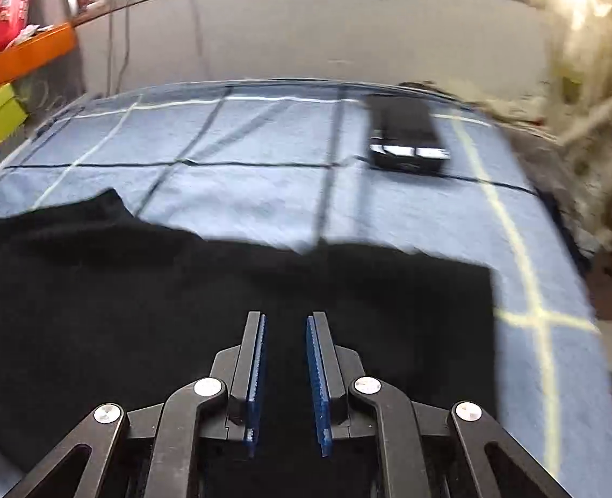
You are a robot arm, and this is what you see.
Compute the depth of the pants seen at 124,282 in camera coordinates. (Unit: m) Format: JSON
Answer:
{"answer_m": 0.196}
Length of the straight line joining the pants seen at 124,282 and the spot at pixel 435,123, in m? Format: JSON
Answer:
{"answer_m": 0.369}
Tell me the distance between the camera and the spot at pixel 333,491. (Unit: m) Format: JSON
Answer:
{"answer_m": 0.107}
Find the depth of the spot at pixel 164,385. (Unit: m) Format: JSON
Answer:
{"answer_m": 0.145}
Camera distance of the spot at pixel 434,431, in m? Format: JSON
Answer:
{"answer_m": 0.065}
